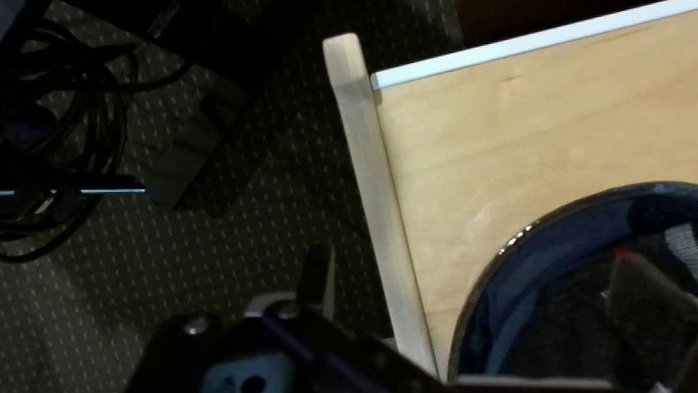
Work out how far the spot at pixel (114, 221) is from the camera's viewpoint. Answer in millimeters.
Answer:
Roughly 1037 millimeters.
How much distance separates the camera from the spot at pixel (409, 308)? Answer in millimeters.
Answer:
The spot at pixel (409, 308) sits about 292 millimeters away.
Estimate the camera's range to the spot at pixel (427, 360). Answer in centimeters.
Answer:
Around 29.6 centimeters.
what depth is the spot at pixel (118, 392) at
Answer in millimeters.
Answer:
Maybe 1079 millimeters.
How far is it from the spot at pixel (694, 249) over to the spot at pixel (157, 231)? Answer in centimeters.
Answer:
About 95.6 centimeters, straight-line.
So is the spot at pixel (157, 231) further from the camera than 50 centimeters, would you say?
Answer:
yes
